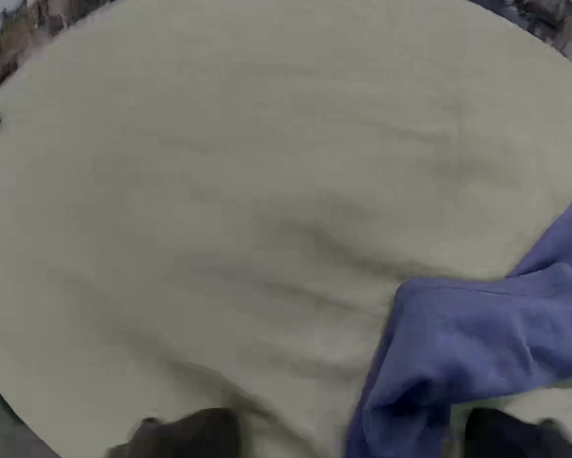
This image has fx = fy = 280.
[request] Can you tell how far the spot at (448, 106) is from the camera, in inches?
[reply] 7.6 in
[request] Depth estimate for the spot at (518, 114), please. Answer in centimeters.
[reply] 20.6 cm
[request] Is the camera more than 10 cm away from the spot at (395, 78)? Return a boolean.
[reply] True
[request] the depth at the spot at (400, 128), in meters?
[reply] 0.178 m
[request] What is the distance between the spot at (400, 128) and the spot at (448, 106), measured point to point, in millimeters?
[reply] 63 mm
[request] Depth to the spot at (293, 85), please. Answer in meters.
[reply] 0.200 m
